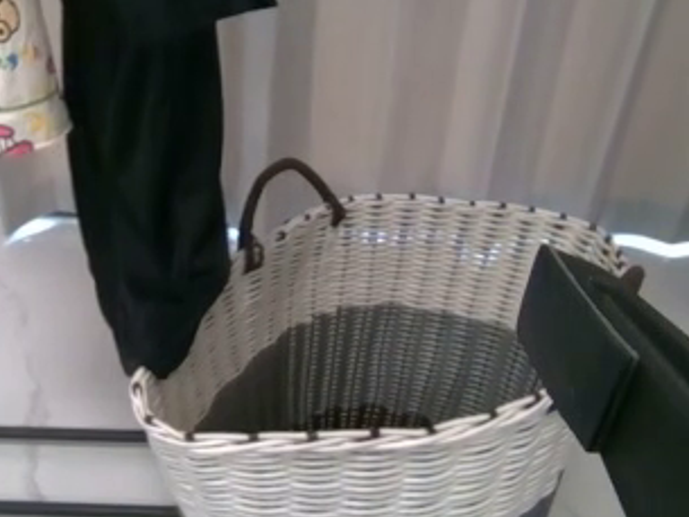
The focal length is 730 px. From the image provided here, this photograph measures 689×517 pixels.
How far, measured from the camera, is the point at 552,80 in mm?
1527

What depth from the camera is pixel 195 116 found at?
578 mm

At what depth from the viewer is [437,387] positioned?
948mm

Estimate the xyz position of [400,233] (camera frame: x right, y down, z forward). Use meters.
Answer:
(0.059, -0.027, 0.858)

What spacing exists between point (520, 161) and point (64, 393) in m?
1.021

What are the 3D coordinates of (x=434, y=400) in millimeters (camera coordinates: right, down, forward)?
(109, 180, 955)

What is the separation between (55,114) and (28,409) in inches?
26.65

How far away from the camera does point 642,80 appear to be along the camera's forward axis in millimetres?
1554

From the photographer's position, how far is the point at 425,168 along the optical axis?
5.257 feet

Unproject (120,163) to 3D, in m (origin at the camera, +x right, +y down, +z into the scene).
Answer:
(-0.192, -0.082, 0.613)

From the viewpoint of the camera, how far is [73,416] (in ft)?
3.612

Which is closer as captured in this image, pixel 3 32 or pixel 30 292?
pixel 3 32

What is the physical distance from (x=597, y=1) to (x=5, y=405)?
126.8 centimetres

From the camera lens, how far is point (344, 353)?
0.920 metres

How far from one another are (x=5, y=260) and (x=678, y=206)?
1.428 meters

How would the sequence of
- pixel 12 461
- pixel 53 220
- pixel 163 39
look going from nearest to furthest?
pixel 163 39
pixel 12 461
pixel 53 220

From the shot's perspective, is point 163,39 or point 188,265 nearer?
point 163,39

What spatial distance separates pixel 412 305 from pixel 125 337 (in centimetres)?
38.3

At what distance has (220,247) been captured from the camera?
2.072 feet

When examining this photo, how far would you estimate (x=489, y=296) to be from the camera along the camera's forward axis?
901 mm

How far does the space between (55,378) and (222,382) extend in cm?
57.6

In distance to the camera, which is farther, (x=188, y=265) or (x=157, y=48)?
(x=188, y=265)

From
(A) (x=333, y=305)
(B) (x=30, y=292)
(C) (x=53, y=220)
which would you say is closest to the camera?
(A) (x=333, y=305)
